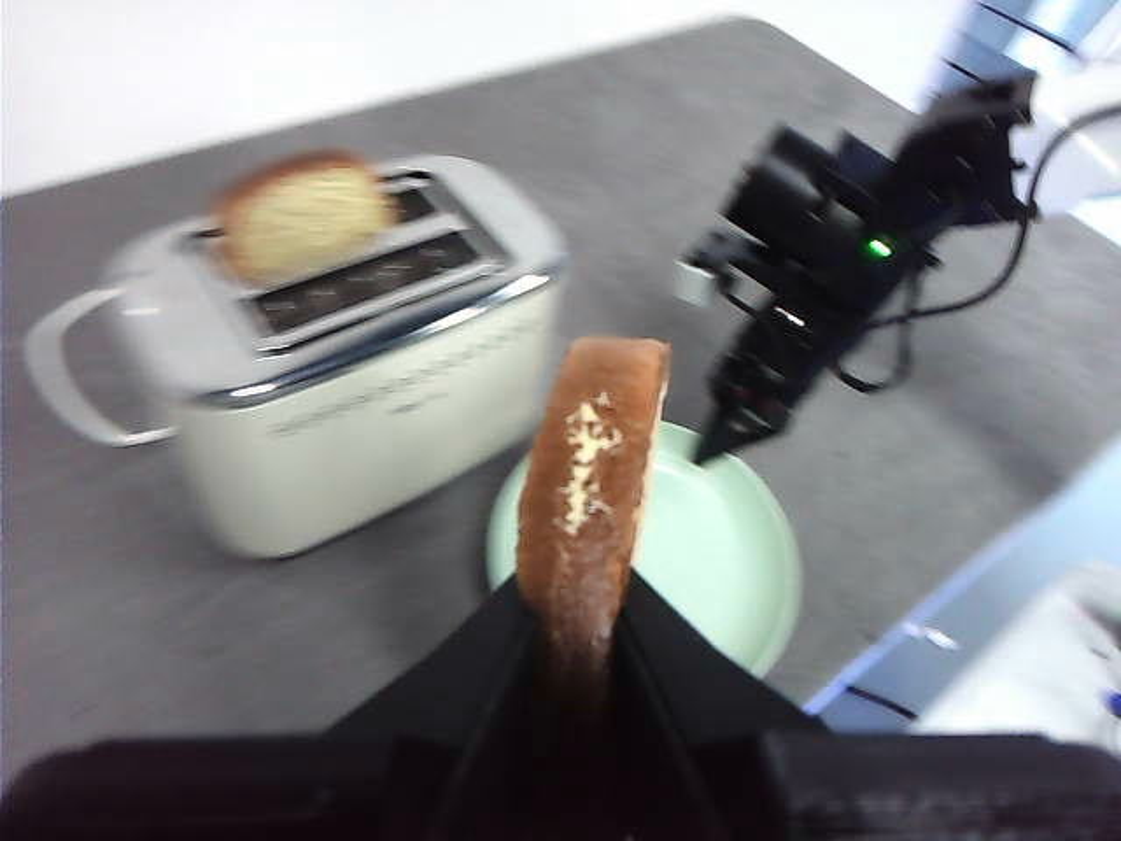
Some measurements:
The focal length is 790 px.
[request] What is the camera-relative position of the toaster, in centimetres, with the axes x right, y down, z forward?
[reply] (-13.1, -1.4, 42.6)
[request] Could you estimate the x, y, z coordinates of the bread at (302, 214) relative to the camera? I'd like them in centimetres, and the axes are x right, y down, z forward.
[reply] (-15.8, -12.0, 46.3)
